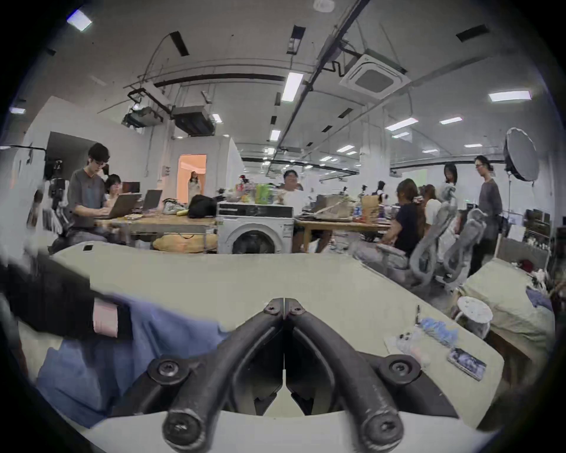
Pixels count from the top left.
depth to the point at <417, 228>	3.4 feet
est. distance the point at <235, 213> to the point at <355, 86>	10.9 feet
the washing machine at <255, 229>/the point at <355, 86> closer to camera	The washing machine at <255, 229>
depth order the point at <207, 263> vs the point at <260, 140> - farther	The point at <260, 140>
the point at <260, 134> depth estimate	24.2 feet
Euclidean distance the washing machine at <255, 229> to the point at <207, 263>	1.7 feet
